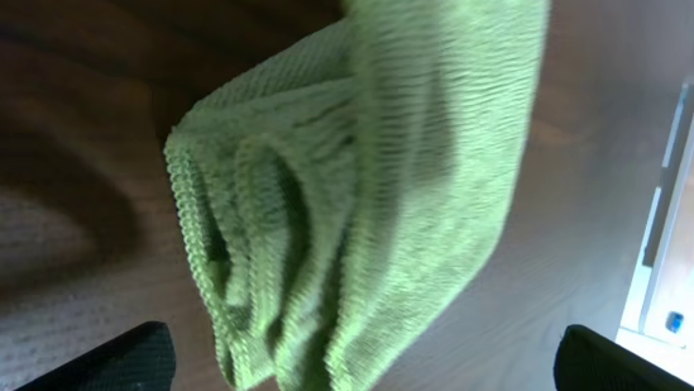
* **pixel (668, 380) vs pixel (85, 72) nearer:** pixel (668, 380)
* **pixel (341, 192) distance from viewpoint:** 9.0 cm
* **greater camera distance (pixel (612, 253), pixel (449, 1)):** pixel (612, 253)
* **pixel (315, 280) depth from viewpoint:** 9.8 cm
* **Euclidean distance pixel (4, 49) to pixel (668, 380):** 13.8 cm
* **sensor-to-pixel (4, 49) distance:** 8.5 cm
